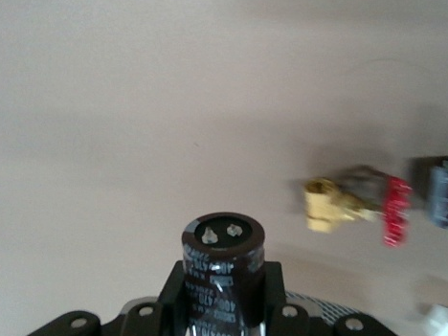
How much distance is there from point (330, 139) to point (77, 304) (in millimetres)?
307

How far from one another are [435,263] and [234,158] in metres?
0.196

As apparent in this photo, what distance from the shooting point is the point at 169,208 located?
322mm

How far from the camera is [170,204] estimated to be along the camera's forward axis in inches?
12.59

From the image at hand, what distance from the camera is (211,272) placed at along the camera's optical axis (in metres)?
0.128

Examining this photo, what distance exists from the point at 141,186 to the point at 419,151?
8.67 inches

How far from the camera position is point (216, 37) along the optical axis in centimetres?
24.9

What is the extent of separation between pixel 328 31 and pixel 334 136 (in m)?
0.075

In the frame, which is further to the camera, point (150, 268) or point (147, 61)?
point (150, 268)

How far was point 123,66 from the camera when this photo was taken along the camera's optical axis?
269 millimetres

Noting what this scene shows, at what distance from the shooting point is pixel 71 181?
0.324 m

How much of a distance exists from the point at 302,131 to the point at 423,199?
11.2cm

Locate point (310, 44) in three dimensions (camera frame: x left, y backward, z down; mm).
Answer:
(-58, -242, -83)

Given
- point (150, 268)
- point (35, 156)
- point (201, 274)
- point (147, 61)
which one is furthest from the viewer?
point (150, 268)

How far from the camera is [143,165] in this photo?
305 millimetres

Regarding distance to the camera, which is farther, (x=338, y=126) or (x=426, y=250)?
(x=426, y=250)

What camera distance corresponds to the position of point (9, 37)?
0.271 metres

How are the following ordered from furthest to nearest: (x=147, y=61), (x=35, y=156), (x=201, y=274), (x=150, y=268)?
(x=150, y=268) → (x=35, y=156) → (x=147, y=61) → (x=201, y=274)

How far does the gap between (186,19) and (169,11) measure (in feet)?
0.038

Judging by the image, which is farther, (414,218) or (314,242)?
(314,242)

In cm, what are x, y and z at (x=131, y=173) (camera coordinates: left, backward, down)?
(7.5, -31.1, 0.4)

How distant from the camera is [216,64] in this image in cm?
25.8

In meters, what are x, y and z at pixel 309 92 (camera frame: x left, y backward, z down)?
(-0.061, -0.257, -0.054)
